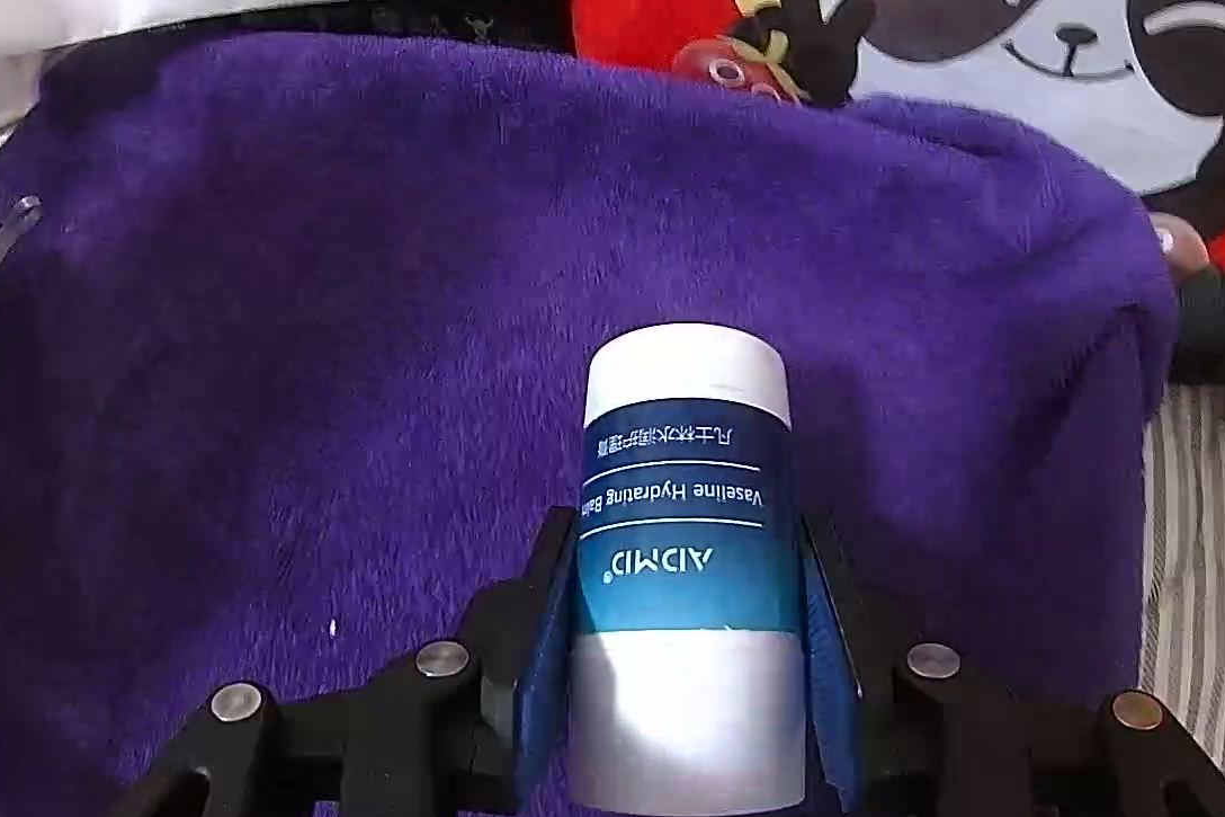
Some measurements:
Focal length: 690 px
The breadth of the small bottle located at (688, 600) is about 3.2 centimetres.
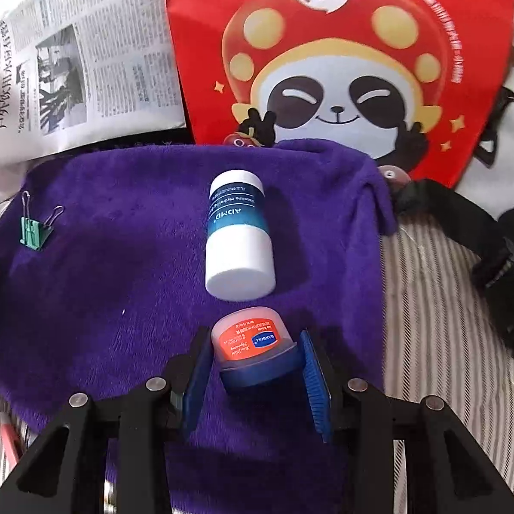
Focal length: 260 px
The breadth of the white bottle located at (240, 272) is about 3.2 centimetres.
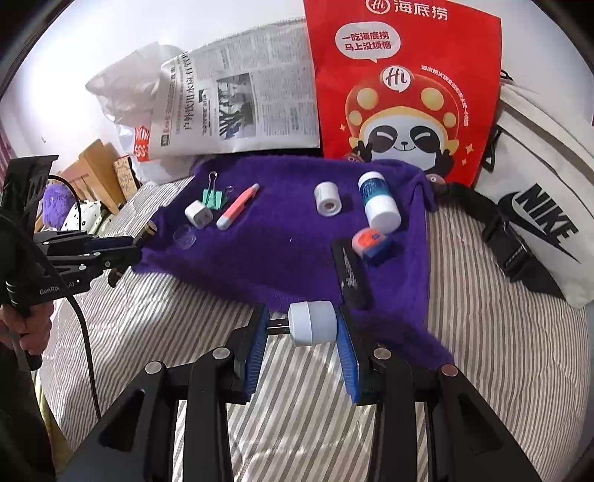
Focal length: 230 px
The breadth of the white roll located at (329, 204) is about 2.8 centimetres.
